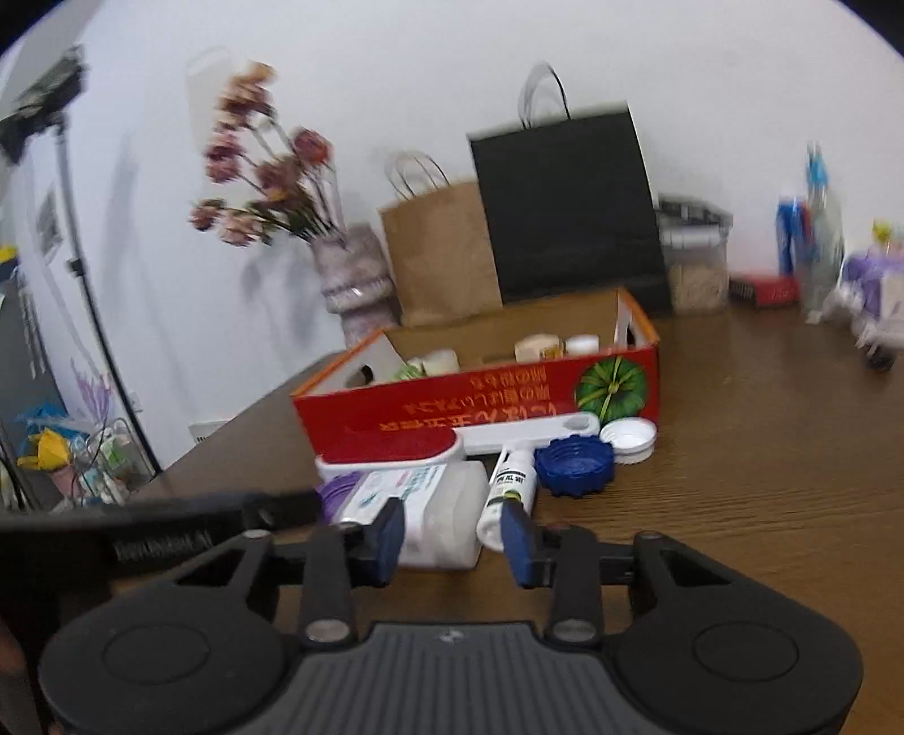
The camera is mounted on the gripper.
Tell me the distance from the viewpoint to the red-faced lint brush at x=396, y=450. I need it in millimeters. 332 mm
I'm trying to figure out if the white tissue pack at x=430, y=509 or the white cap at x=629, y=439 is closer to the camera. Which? The white tissue pack
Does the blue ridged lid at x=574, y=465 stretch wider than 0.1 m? Nope
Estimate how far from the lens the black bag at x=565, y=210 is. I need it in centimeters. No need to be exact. 55 cm
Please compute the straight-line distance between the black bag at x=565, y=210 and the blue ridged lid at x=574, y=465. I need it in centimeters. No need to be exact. 44 cm
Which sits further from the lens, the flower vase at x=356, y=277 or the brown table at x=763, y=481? The flower vase
